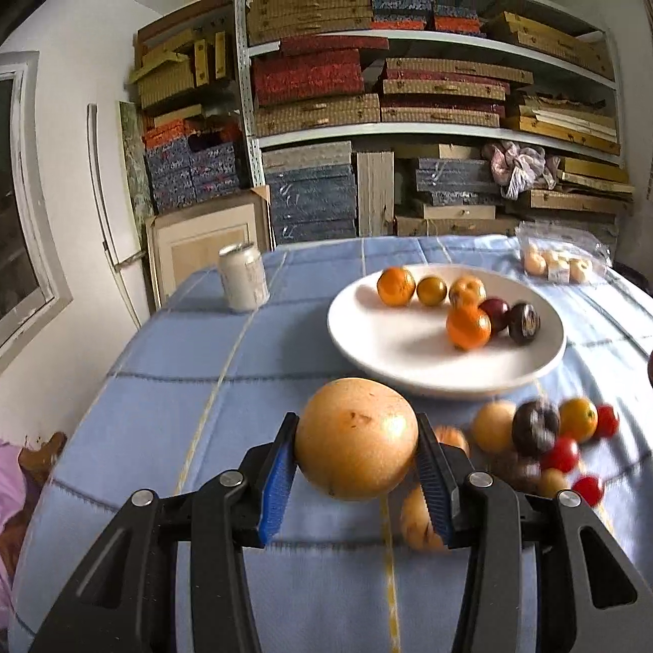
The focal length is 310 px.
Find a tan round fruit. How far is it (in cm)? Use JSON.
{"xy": [356, 429], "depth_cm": 9.3}
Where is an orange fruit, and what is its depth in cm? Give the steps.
Location: (396, 284)
Edges: (396, 266), (396, 306)
Span in the image = 306 - 266 = 40 px
Physical span ≈ 4.8 cm
Depth = focal length · physical span / span in the image = 310 · 4.8 / 40 = 37.2 cm
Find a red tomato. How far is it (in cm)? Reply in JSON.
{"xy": [563, 456], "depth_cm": 16.9}
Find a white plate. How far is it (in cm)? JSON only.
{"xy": [404, 347], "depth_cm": 31.5}
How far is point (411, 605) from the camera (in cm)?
12.6
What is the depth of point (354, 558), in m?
0.155
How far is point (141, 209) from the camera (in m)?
1.172
